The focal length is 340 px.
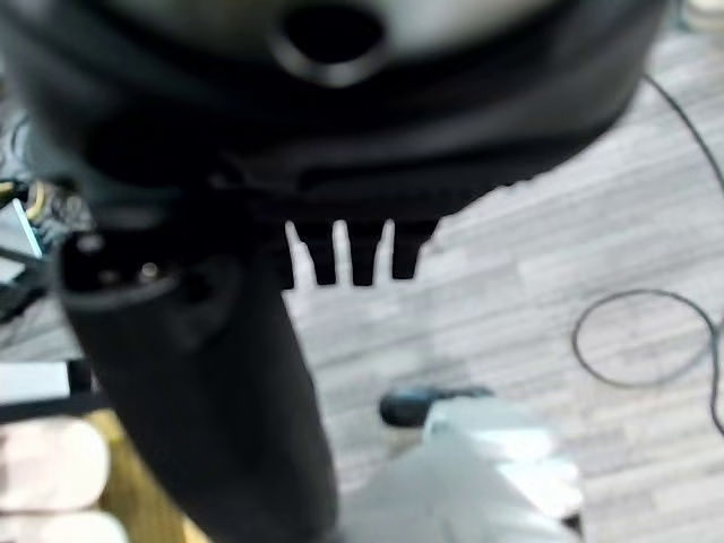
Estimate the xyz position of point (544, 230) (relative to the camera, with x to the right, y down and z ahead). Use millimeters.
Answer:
(320, -93, 585)

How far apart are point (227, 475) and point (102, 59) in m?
0.076

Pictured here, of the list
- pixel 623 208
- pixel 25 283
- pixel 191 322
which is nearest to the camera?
pixel 191 322

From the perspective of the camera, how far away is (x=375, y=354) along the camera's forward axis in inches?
23.90

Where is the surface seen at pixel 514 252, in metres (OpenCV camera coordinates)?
(0.270, -0.055, 0.592)

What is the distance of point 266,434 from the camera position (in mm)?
74

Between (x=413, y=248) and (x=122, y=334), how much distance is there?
0.091 meters

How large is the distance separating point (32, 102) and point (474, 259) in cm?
61.0

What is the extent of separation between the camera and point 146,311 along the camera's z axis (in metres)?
0.054

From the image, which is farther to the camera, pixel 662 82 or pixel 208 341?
pixel 662 82

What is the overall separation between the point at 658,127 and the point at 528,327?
404 millimetres

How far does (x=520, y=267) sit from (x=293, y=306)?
0.420m

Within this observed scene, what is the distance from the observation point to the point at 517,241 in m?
0.593

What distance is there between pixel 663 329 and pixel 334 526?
2.108 ft

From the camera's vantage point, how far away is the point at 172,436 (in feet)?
0.214

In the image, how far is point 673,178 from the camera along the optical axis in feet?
1.802

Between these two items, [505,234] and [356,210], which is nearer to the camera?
[356,210]

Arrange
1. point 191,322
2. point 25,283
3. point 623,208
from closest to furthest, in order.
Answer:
point 191,322 < point 623,208 < point 25,283

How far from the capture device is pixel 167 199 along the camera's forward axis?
0.056m

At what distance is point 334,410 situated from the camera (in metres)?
0.607

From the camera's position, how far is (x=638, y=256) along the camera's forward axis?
0.550 metres

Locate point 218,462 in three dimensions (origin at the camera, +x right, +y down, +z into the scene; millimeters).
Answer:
(-30, 37, 71)

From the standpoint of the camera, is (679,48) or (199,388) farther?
(679,48)
